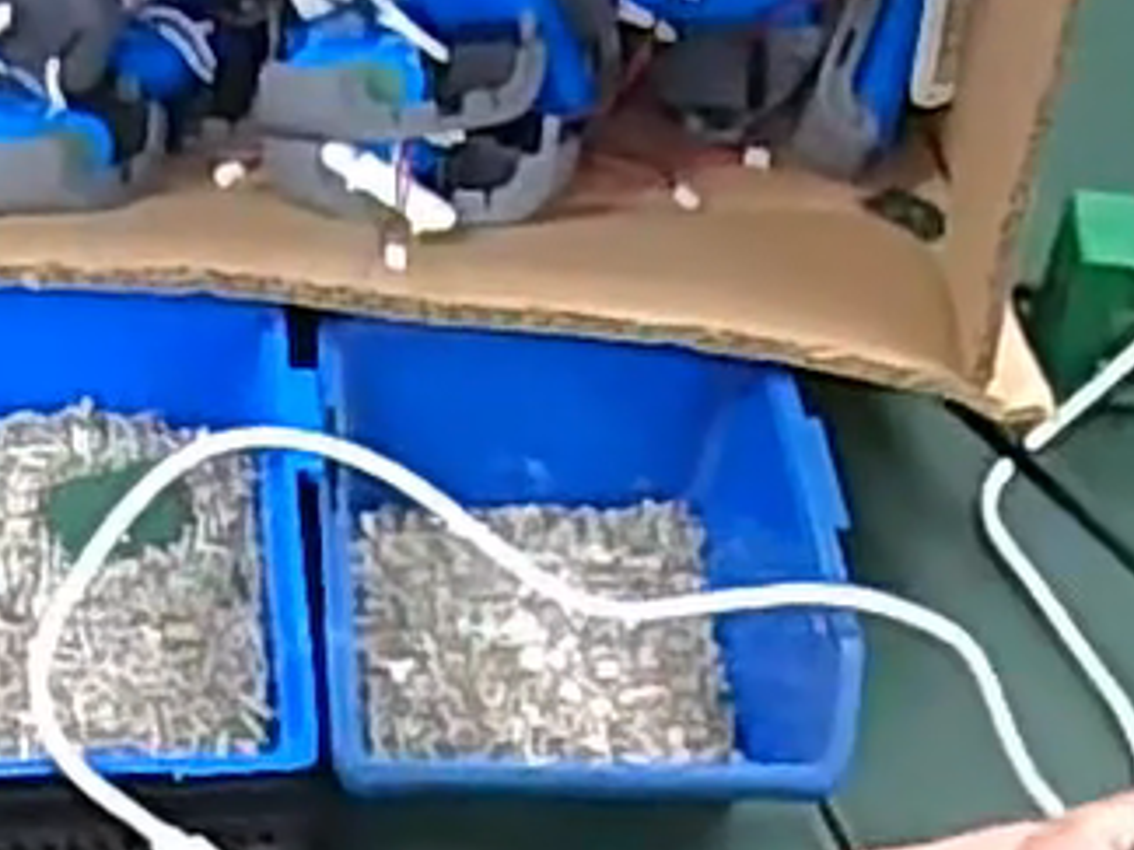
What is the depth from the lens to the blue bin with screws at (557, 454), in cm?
52.1
